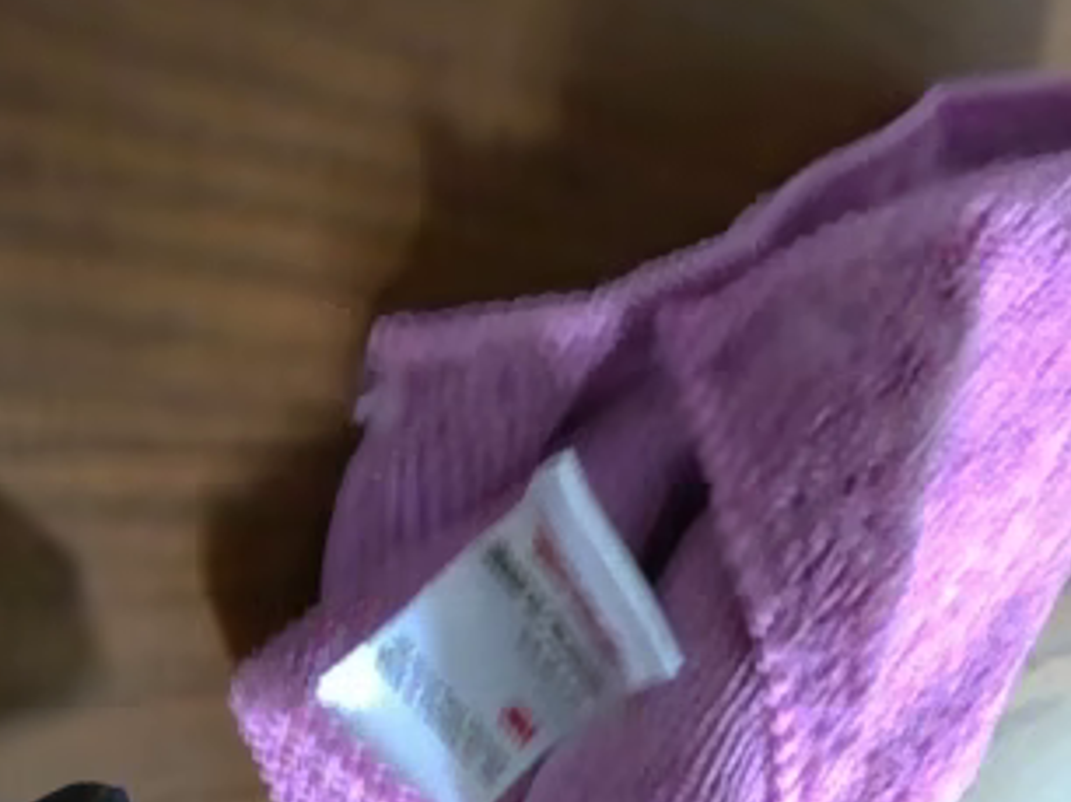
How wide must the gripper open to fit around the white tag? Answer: To fit around the white tag, the fingers should spread 20 millimeters.
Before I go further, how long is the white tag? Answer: The maximum extent of the white tag is roughly 29 millimeters.
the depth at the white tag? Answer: From where the picture was taken, the white tag is about 108 millimeters away.
